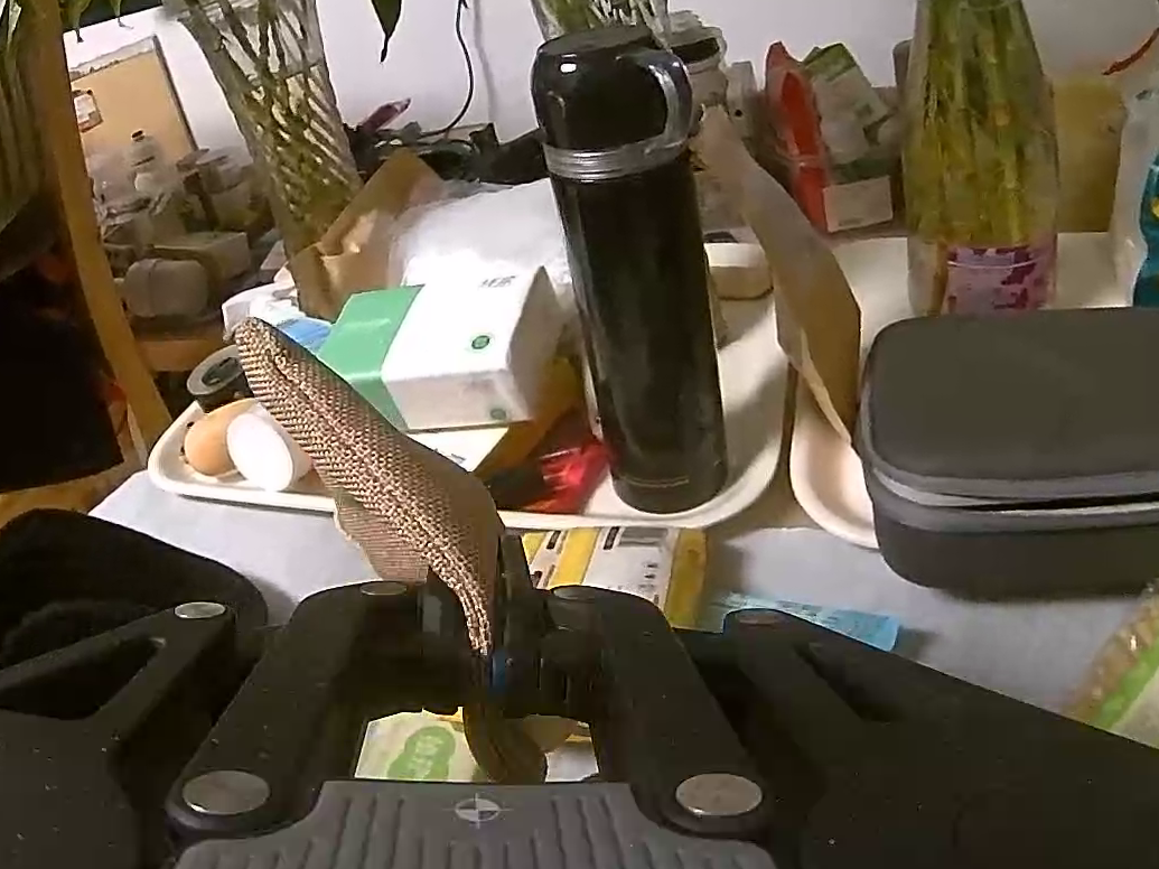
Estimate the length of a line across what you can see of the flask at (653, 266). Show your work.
True span ≈ 6.3 cm
Endpoints: (573, 282), (705, 256)
Span in pixels = √((705 - 573)² + (282 - 256)²) = 135 px
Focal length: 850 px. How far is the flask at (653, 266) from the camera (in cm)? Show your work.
Depth = focal length × true span / span in pixels = 850 × 6.3 / 135 = 39.7 cm
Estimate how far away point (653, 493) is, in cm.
43.3
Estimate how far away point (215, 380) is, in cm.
60.0
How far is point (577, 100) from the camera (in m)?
0.33
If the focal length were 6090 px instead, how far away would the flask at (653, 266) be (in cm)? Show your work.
Depth = focal length × true span / span in pixels = 6090 × 6.3 / 135 = 284.2 cm
